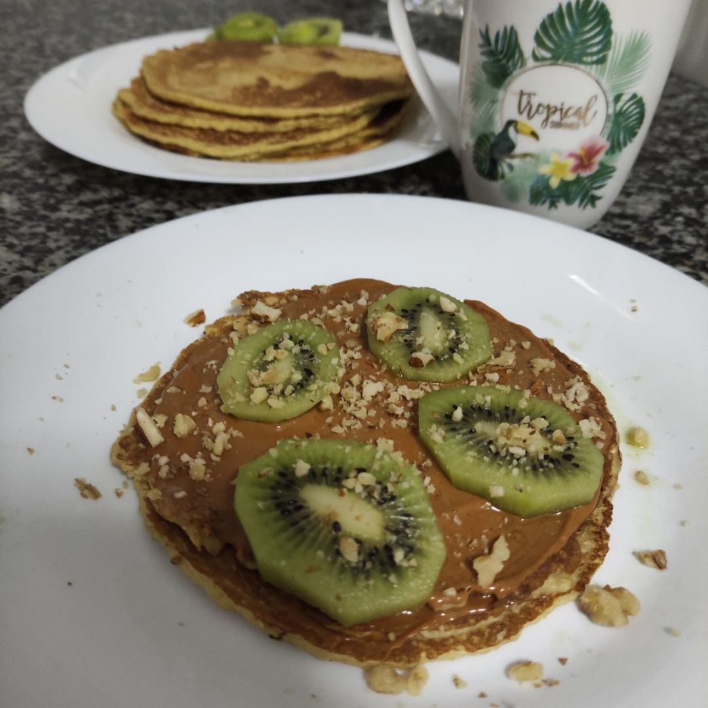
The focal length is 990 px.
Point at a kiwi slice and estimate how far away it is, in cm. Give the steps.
Position in the image: (341, 527)
Opposite edges: (240, 467), (434, 582)
Span in pixels = √((434 - 240)² + (582 - 467)²) = 226 px
Actual span ≈ 4.9 cm
Distance = focal length · actual span / span in pixels = 990 · 4.9 / 226 = 21.5 cm
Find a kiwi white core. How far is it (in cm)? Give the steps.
Position in the image: (345, 511)
Opposite edges: (301, 488), (383, 531)
Span in pixels = √((383 - 301)² + (531 - 488)²) = 93 px
Actual span ≈ 2.0 cm
Distance = focal length · actual span / span in pixels = 990 · 2.0 / 93 = 21.3 cm
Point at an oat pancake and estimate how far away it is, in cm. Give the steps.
Position in the image: (388, 417)
Opposite edges: (122, 435), (608, 534)
Span in pixels = √((608 - 122)² + (534 - 435)²) = 496 px
Actual span ≈ 11.6 cm
Distance = focal length · actual span / span in pixels = 990 · 11.6 / 496 = 23.2 cm
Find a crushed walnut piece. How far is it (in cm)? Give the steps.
Position in the image: (396, 680)
Opposite edges: (364, 677), (427, 681)
Span in pixels = √((427 - 364)² + (681 - 677)²) = 63 px
Actual span ≈ 1.3 cm
Distance = focal length · actual span / span in pixels = 990 · 1.3 / 63 = 20.4 cm
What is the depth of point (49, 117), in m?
0.352
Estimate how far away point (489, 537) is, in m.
0.225
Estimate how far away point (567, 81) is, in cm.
28.2
